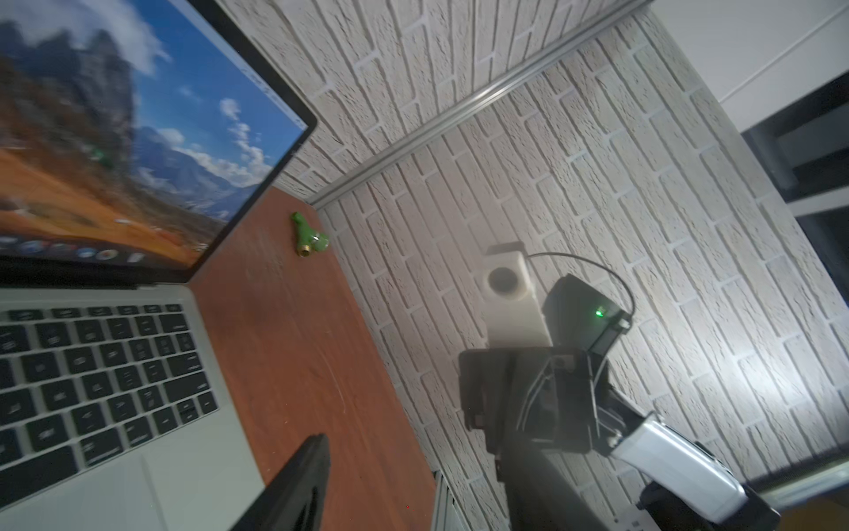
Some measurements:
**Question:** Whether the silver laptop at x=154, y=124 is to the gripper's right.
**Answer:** no

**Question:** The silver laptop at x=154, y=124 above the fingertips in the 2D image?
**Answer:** yes

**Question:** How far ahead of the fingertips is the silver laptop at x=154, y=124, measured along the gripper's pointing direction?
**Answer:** 150 millimetres

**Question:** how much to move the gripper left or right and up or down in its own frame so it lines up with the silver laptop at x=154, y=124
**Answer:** left by 169 millimetres and up by 82 millimetres

